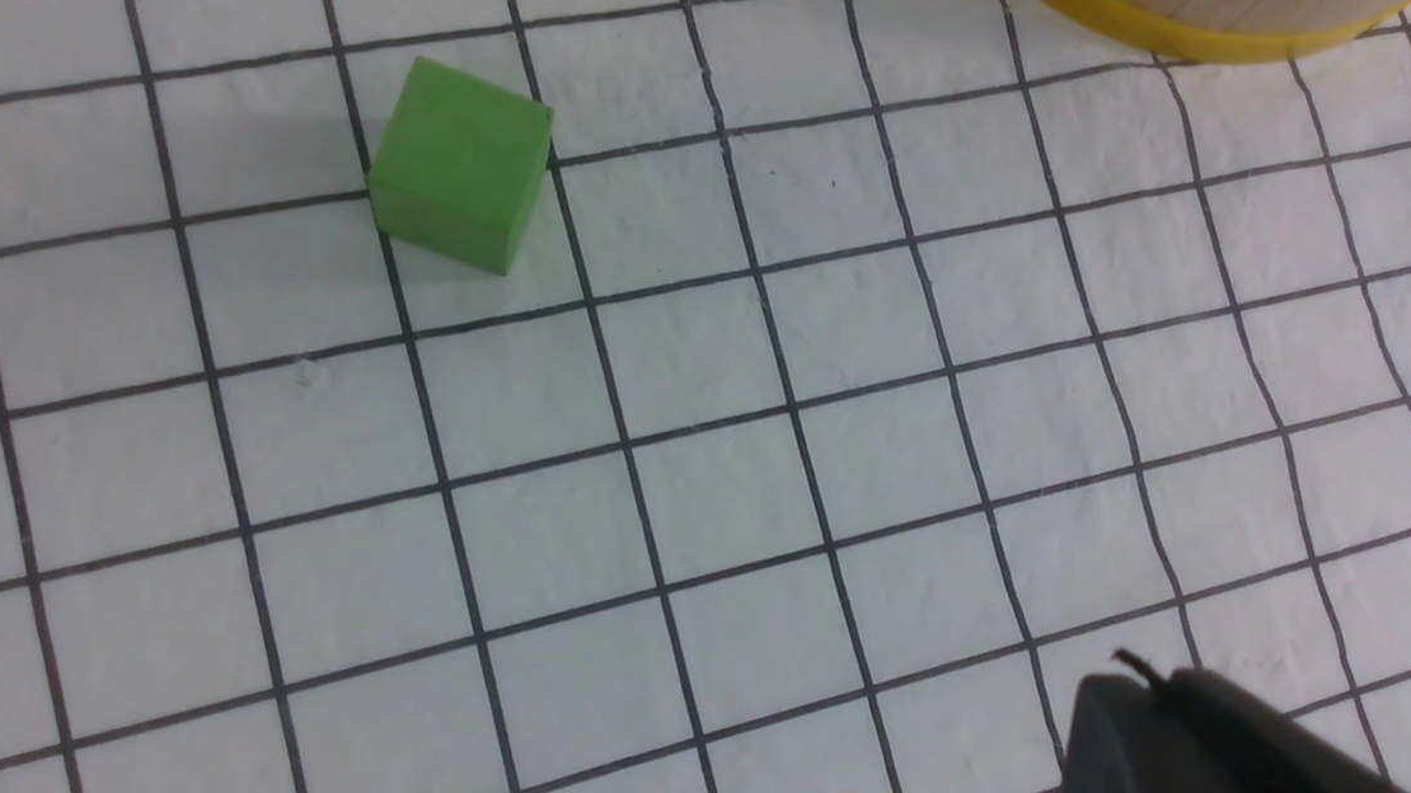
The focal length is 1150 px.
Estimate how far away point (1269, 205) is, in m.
0.37
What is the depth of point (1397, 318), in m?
0.38
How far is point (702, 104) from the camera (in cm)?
33.4
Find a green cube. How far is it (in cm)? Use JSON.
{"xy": [455, 176], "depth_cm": 27.8}
